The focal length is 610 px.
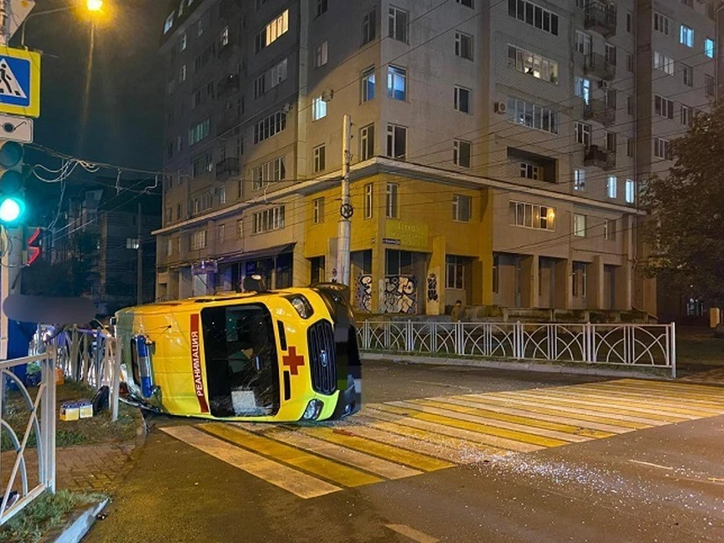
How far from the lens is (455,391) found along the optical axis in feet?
41.6

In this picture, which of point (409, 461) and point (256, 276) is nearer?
point (409, 461)

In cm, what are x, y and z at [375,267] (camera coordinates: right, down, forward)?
(67, -19, 3050)

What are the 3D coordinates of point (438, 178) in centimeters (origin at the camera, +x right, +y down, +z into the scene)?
(410, -498, 3270)

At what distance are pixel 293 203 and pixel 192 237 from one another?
1822 centimetres

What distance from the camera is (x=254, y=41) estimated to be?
42474 millimetres

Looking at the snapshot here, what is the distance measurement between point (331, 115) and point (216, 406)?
27421mm

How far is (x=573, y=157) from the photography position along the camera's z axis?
39.0 metres

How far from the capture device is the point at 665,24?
1753 inches

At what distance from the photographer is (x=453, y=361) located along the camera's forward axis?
20.3 m

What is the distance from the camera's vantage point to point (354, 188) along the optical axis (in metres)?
32.6

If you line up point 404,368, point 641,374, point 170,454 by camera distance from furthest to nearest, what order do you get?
point 404,368 > point 641,374 > point 170,454

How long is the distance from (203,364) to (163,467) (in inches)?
83.4

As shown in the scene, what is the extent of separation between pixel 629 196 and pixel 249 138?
89.8 feet

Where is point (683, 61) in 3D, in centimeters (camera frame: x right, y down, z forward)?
(2387, -1563, 4552)

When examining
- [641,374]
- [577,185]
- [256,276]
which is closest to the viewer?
[256,276]

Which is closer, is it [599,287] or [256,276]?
[256,276]

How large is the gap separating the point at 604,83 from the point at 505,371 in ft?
101

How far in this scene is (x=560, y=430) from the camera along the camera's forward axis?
8455 mm

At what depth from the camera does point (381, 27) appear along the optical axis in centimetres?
3030

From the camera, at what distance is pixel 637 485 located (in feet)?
19.2

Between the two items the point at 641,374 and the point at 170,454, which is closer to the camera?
the point at 170,454

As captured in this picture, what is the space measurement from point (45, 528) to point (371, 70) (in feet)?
96.2
